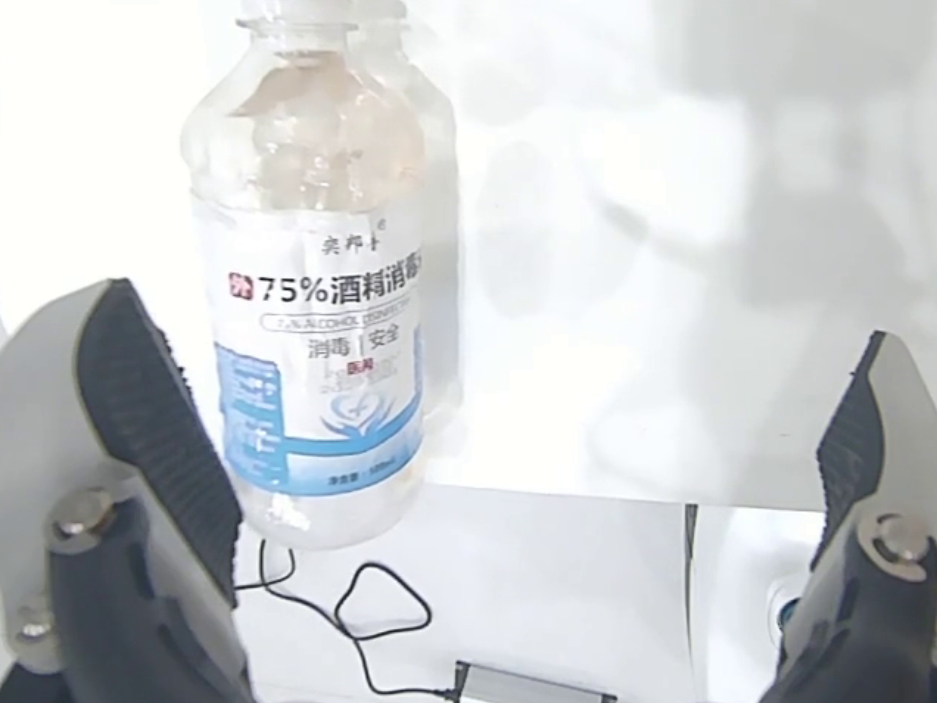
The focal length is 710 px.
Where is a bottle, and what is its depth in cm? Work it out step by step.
Pixel: (301, 151)
Edge pixels: (201, 243), (422, 243)
Size in pixels = 422 − 201 = 221 px
Real size ≈ 6.1 cm
Depth = focal length × real size / size in pixels = 710 × 6.1 / 221 = 19.6 cm
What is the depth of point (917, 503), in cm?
9.1
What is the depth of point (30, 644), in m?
0.08
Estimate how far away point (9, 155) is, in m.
0.26
